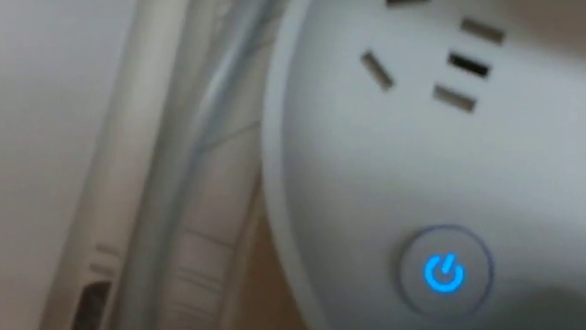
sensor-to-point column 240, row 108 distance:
172 mm.
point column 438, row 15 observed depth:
138 mm.
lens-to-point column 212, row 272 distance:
178 mm.
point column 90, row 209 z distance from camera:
156 mm.
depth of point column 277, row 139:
147 mm.
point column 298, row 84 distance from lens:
146 mm.
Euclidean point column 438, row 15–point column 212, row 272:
74 mm.
